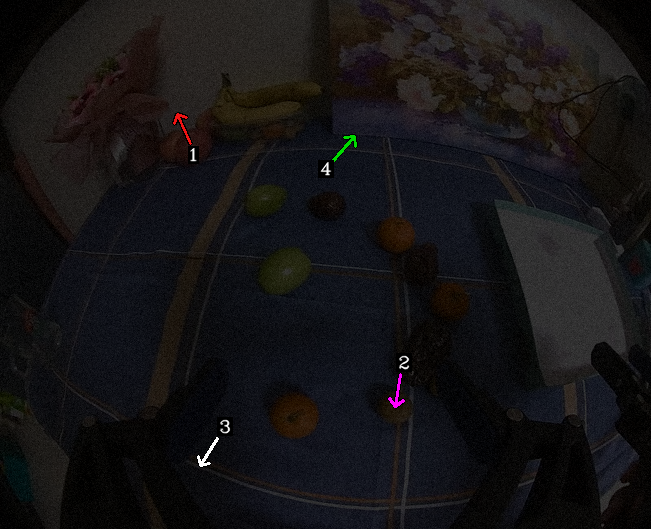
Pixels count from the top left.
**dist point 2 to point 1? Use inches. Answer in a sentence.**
It's about 27 inches.

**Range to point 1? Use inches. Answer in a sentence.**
It's about 16 inches away.

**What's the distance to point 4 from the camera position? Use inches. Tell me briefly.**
Looks like 15 inches.

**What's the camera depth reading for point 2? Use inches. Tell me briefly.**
Around 6 inches.

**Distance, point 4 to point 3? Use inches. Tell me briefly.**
Straight line: 20 inches.

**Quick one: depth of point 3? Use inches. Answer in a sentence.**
It's roughly 6 inches from the lens.

